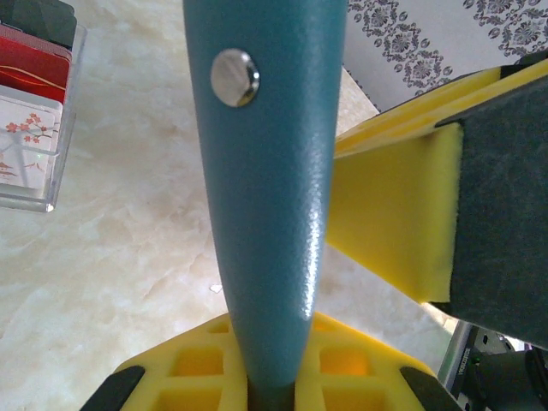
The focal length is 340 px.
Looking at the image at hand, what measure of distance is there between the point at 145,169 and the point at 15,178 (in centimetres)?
9.1

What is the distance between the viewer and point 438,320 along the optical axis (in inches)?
15.69

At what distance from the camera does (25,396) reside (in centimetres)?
18.0

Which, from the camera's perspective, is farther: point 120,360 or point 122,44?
point 122,44

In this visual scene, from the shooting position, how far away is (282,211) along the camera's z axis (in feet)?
0.152

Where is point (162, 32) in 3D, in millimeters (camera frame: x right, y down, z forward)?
(-118, -195, 371)

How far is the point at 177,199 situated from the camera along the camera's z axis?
286 millimetres

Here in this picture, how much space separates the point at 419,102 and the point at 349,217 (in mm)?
51

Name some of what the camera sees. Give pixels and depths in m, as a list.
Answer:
- silver snap (235, 77): 0.041 m

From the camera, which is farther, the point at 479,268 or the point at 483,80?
the point at 483,80

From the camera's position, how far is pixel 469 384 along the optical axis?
1.180 ft

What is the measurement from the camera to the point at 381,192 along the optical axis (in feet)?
0.217

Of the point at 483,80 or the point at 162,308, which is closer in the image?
the point at 483,80

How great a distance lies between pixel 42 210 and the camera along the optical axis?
224 mm

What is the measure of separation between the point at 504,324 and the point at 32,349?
0.747 feet

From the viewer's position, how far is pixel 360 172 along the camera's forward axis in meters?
0.069

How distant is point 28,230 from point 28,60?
10.6 centimetres

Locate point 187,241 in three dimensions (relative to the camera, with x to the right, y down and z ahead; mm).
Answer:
(-66, 26, 273)
